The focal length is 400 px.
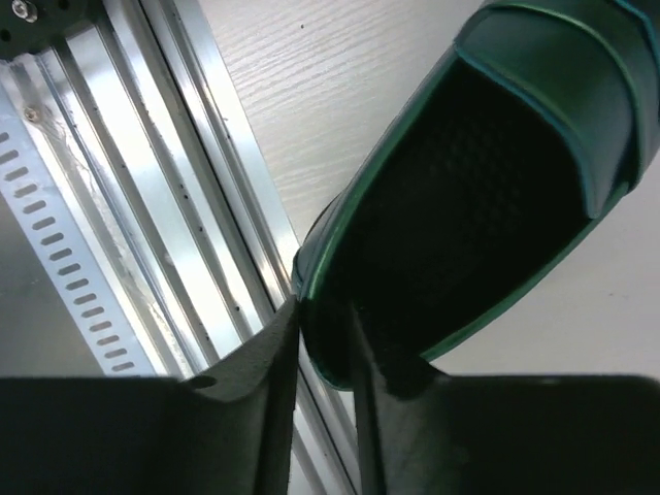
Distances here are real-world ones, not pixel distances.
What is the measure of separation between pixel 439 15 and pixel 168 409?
22.0 cm

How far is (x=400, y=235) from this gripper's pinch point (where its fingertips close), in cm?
6.6

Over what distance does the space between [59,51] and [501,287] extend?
10.38 inches

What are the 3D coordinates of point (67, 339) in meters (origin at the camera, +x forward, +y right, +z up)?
(0.285, -0.186, -0.065)

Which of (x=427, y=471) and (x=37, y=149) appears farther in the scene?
(x=37, y=149)

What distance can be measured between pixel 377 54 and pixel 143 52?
0.419 ft

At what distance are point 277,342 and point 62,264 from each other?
0.24 metres

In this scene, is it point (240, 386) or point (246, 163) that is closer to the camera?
point (240, 386)

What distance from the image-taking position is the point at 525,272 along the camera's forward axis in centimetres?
15.9

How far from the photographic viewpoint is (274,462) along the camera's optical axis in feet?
0.20

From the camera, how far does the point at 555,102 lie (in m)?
0.11

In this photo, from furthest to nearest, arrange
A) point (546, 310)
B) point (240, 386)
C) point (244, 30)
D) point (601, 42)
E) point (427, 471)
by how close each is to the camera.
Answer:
point (546, 310), point (244, 30), point (601, 42), point (240, 386), point (427, 471)

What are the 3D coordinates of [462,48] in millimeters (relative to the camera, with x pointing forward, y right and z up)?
(125, 42, 62)

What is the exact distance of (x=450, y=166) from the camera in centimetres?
19.5

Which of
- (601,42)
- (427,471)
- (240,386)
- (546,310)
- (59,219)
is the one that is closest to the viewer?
(427,471)

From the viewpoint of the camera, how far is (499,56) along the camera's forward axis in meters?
0.12

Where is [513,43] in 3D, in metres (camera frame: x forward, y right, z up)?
(0.119, 0.055, 0.061)

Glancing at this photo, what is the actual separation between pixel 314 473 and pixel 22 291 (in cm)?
24.4

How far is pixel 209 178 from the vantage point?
240 millimetres

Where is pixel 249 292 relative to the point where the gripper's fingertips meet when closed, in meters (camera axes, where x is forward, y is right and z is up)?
(0.105, -0.048, -0.007)

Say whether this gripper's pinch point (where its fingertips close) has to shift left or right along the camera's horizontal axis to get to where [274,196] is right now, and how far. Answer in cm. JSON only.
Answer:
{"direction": "left", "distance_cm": 2.9}

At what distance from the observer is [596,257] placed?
221 millimetres

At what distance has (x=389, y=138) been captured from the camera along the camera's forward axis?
0.14m

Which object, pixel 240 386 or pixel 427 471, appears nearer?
pixel 427 471

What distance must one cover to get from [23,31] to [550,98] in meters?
0.26

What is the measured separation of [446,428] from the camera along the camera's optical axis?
0.105ft

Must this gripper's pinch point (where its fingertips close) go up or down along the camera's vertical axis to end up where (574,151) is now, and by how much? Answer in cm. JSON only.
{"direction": "up", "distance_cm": 5.0}
